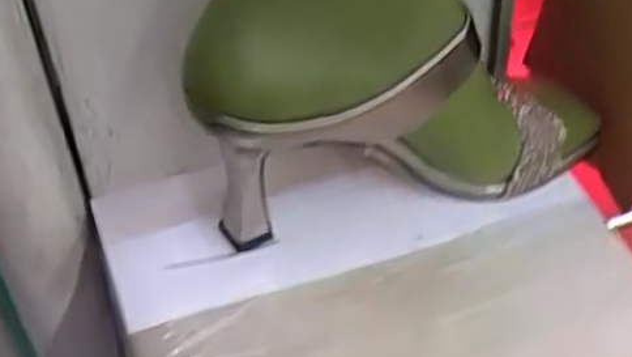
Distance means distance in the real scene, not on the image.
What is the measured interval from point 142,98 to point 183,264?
82 millimetres

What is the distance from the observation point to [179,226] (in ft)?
1.462

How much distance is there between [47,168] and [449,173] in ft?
0.642

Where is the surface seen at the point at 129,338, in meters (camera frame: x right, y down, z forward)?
(-0.082, 0.071, 0.399)

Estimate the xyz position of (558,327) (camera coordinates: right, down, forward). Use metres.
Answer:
(0.114, 0.070, 0.397)

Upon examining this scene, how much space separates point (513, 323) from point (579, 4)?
182 mm

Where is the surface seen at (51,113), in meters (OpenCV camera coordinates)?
(-0.123, -0.031, 0.419)

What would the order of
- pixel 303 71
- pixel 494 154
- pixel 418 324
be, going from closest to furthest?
pixel 303 71 → pixel 418 324 → pixel 494 154

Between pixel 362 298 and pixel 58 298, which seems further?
pixel 58 298

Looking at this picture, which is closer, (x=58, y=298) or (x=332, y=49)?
(x=332, y=49)

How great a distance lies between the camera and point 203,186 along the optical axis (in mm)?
473

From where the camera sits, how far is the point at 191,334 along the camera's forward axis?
1.305ft

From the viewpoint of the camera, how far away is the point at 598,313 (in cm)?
40.1

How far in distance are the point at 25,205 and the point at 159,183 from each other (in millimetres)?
74

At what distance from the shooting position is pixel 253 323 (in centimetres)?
40.2

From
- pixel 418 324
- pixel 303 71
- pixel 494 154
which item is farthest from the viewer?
pixel 494 154

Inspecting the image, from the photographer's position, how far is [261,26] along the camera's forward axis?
339 mm

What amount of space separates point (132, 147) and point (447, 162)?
16.0 cm

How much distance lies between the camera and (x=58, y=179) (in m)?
0.424

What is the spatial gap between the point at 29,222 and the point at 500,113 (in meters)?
0.232

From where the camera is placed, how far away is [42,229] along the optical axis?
0.429 m

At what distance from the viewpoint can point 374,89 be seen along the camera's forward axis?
1.221ft

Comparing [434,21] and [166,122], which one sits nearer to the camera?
[434,21]
